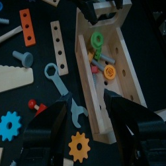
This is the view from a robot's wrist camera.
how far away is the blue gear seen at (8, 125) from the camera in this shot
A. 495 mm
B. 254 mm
B.

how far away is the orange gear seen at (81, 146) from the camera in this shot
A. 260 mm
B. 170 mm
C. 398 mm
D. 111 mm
A.

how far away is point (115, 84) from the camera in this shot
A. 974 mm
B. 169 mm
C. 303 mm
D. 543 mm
C.

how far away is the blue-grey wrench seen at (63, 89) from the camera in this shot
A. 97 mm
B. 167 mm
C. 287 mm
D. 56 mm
C.

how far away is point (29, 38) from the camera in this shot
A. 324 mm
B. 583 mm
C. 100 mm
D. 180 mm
A.

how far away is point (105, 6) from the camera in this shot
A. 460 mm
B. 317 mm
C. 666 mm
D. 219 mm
D.

